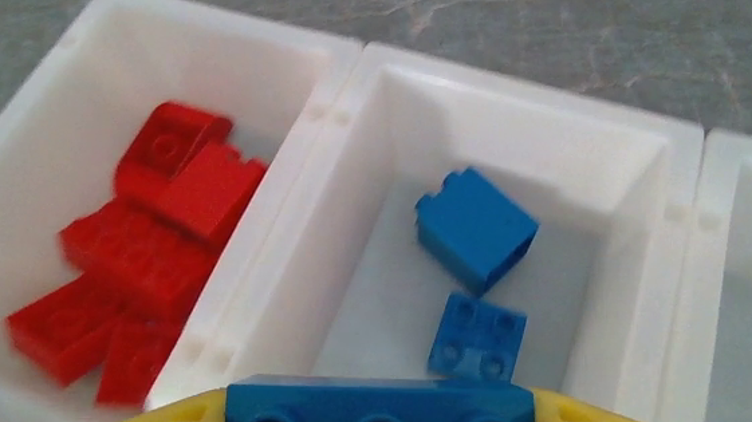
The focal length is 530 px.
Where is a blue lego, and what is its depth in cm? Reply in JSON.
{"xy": [475, 231], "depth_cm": 20.7}
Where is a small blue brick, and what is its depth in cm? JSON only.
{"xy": [480, 335], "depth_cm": 20.1}
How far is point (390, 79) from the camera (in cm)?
19.1
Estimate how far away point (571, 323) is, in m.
0.222
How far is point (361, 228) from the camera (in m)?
0.227
